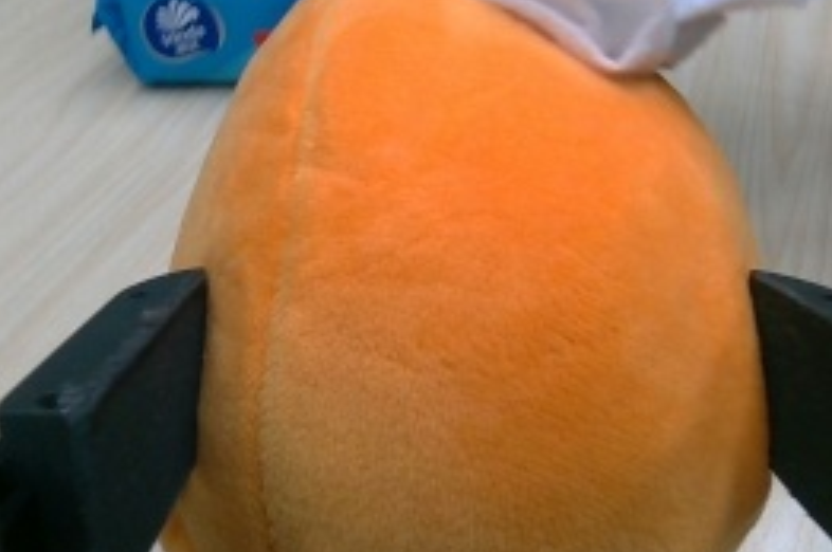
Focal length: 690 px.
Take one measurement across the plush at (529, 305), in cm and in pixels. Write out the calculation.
True span ≈ 6.9 cm
Opposite edges: (210, 298), (750, 311)
Apparent span = √((750 − 210)² + (311 − 298)²) = 540 px
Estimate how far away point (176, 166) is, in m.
0.275
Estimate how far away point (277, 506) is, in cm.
7.4
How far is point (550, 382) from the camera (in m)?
0.072
